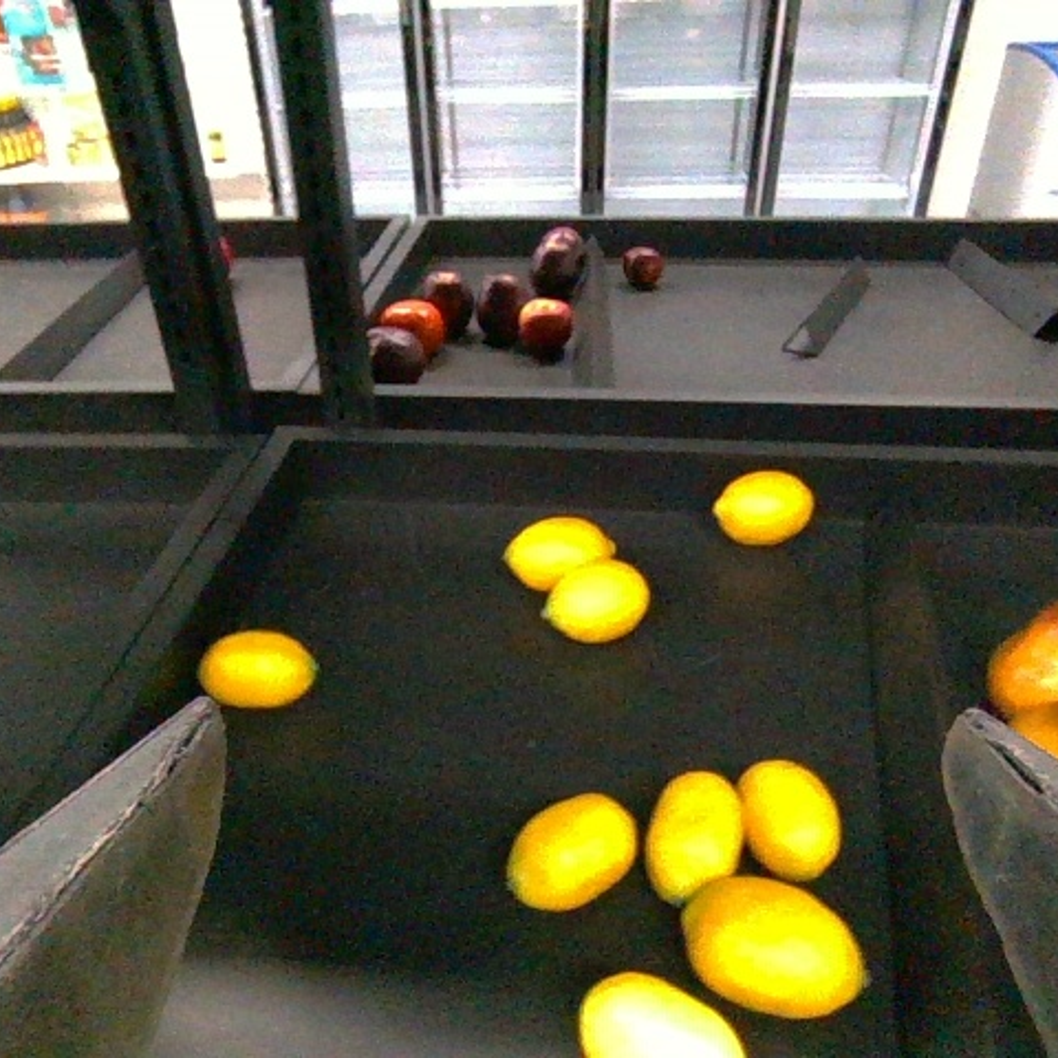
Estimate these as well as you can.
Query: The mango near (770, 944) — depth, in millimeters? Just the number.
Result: 450
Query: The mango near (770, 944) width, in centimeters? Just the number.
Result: 6.8
